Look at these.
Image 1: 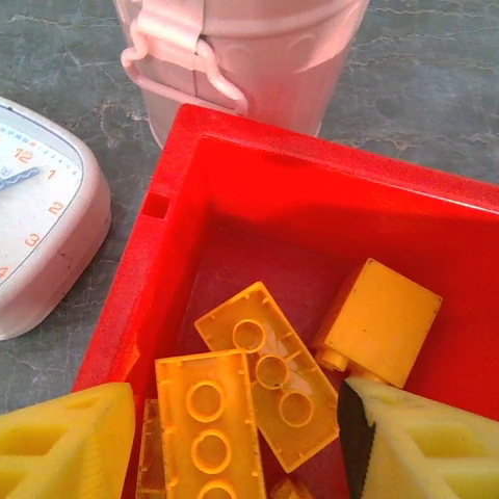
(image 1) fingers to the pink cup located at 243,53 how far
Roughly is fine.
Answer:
Approx. 9 cm
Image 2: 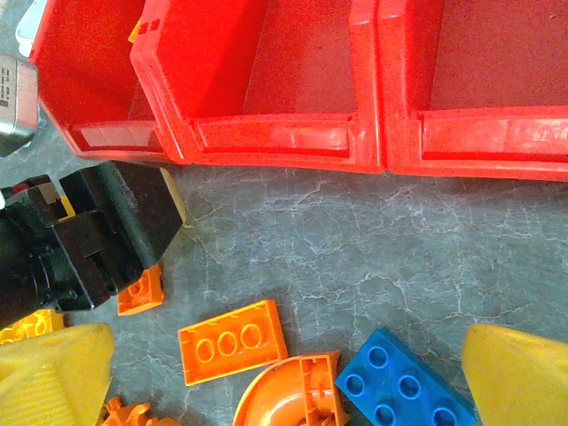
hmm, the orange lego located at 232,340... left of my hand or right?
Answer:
Left
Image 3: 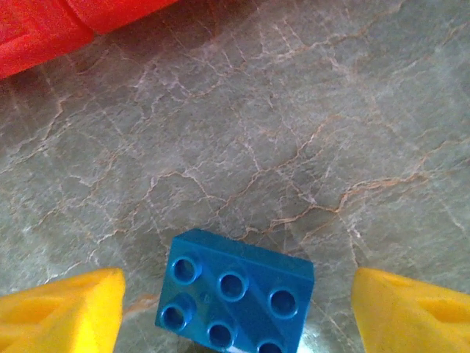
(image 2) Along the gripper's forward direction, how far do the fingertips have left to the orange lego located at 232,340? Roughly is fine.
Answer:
Approx. 8 cm
